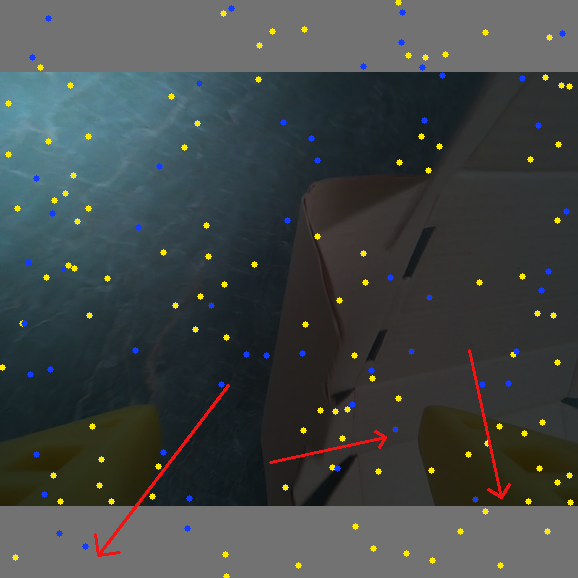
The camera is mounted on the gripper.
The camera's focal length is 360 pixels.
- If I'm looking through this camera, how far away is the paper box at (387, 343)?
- It's roughly 140 millimeters from the lens.
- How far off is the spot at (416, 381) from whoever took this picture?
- Close to 164 millimeters.
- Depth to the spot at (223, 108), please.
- Approximately 295 millimeters.
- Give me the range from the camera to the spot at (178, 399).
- Somewhere near 213 millimeters.
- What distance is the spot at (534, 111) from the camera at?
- 83 millimeters.
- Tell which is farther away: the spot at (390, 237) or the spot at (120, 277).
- Probably the spot at (120, 277).
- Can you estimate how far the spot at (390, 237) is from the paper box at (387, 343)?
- I'd say 55 millimeters.
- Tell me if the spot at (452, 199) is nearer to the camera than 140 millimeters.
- Yes
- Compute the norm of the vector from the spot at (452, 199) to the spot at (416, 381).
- Close to 95 millimeters.
